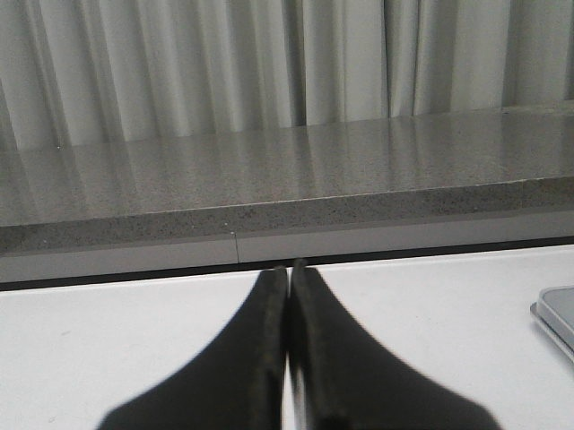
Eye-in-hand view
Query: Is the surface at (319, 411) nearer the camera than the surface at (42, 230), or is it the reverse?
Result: surface at (319, 411)
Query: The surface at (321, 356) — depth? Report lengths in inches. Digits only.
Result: 3.0
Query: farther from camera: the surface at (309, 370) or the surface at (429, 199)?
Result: surface at (429, 199)
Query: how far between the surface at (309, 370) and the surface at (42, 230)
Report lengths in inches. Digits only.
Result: 23.6
